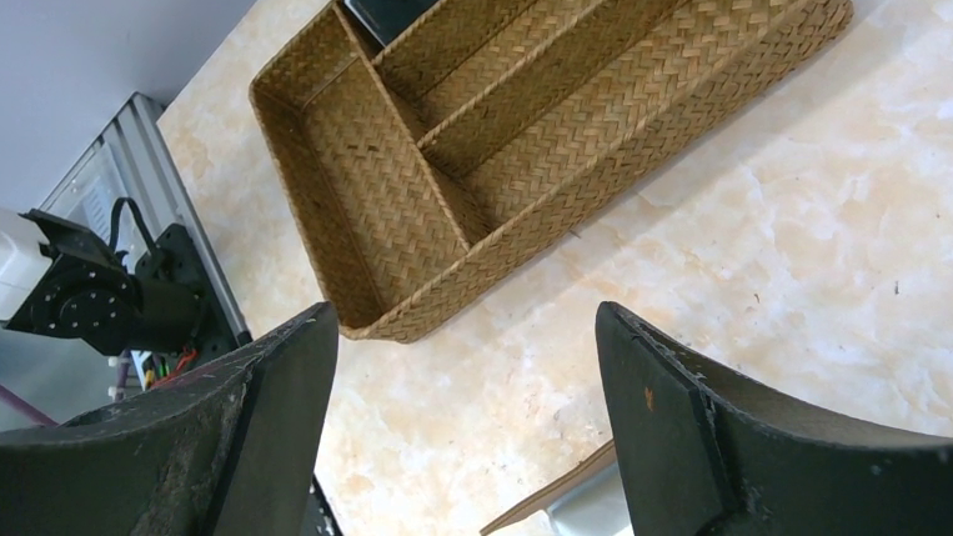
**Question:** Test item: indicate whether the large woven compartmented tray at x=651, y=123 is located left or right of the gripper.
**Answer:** right

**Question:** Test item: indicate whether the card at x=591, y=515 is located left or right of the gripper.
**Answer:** right

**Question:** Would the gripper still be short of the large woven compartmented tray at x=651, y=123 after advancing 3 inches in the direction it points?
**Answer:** Yes.

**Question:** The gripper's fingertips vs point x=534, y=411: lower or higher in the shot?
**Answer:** Higher.

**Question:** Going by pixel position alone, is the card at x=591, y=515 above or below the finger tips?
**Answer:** Below.

